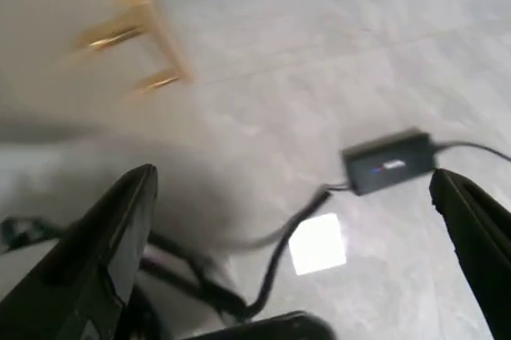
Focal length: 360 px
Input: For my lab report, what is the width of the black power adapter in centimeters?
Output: A gripper closing on the black power adapter needs an opening of about 11.8 cm.
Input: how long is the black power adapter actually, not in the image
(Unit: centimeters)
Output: Based on the photo, the length of the black power adapter is estimated at 22.6 cm.
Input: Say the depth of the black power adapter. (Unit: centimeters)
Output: The black power adapter has a depth from the camera of 88.7 cm.
